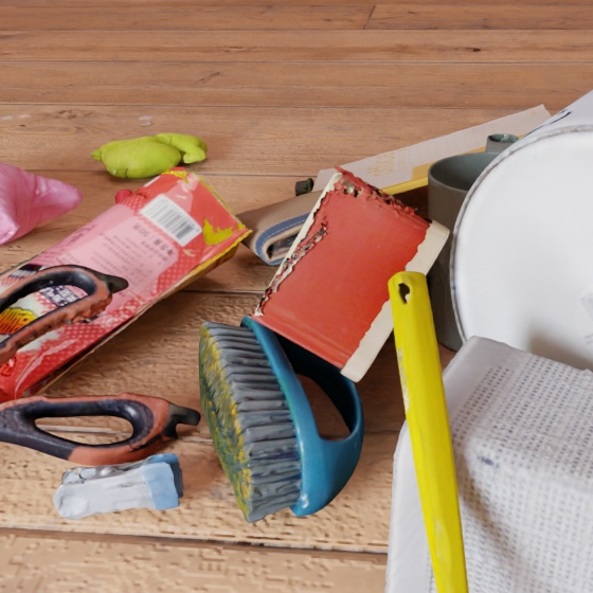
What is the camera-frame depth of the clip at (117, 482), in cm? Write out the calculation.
Edges: (54, 494), (182, 480)
Physical size across the line of sight: about 5.8 cm
Size in the image = sqrt((182 - 54)^2 + (494 - 480)^2) = 129 px
Focal length: about 970 px
Depth = focal length * physical size / size in the image = 970 * 5.8 / 129 = 43.6 cm
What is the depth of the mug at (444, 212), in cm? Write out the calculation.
Edges: (499, 133), (441, 345)
Physical size across the line of sight: about 13.6 cm
Size in the image = sqrt((499 - 441)^2 + (345 - 133)^2) = 220 px
Depth = focal length * physical size / size in the image = 970 * 13.6 / 220 = 60.0 cm
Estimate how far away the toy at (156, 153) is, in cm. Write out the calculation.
Edges: (94, 159), (204, 142)
Physical size across the line of sight: about 10.4 cm
Size in the image = sqrt((204 - 94)^2 + (159 - 142)^2) = 111 px
Depth = focal length * physical size / size in the image = 970 * 10.4 / 111 = 90.9 cm
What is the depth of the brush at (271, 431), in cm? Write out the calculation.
Edges: (250, 316), (250, 521)
Physical size across the line of sight: about 10.0 cm
Size in the image = 521 - 316 = 205 px
Depth = focal length * physical size / size in the image = 970 * 10.0 / 205 = 47.3 cm
